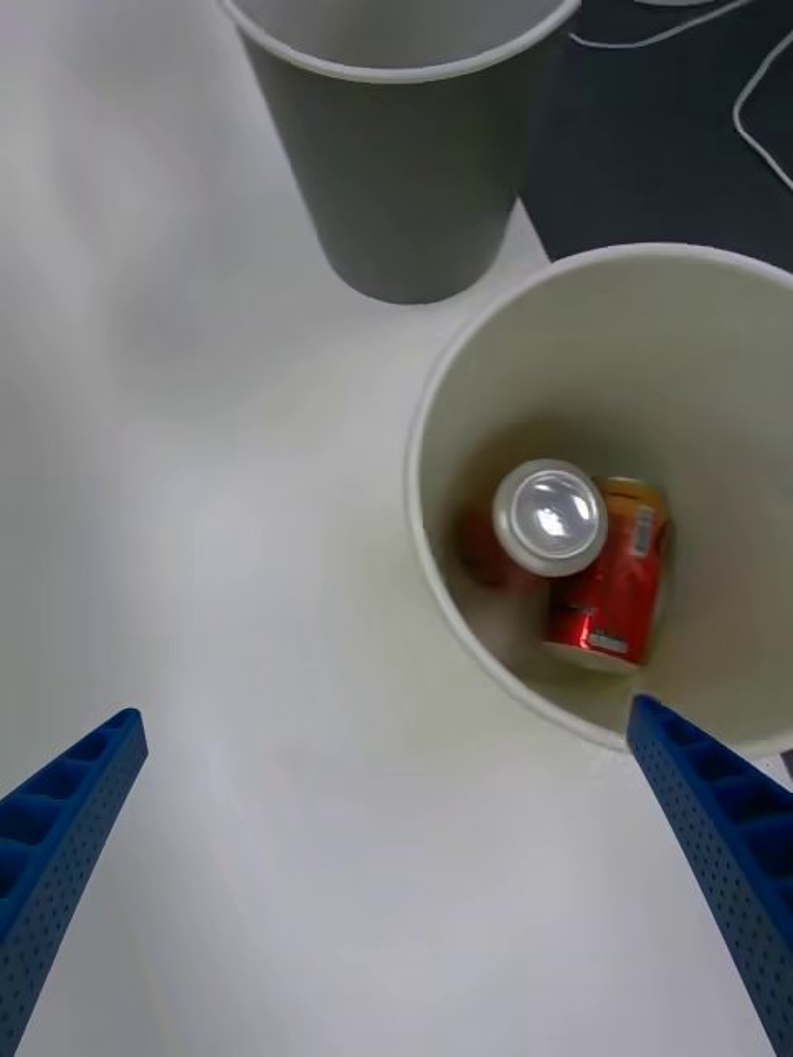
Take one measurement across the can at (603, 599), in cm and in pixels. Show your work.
Actual span ≈ 12.1 cm
Opposite edges: (590, 667), (627, 479)
Apparent span = √((627 - 590)² + (667 - 479)²) = 192 px
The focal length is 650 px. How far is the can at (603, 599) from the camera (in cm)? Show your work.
Distance = focal length × actual span / apparent span = 650 × 12.1 / 192 = 41.0 cm
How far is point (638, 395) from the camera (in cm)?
36.0
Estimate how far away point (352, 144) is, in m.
0.366
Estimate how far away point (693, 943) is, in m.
0.418
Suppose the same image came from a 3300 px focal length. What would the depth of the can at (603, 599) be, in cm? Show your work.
Distance = focal length × actual span / apparent span = 3300 × 12.1 / 192 = 208.0 cm
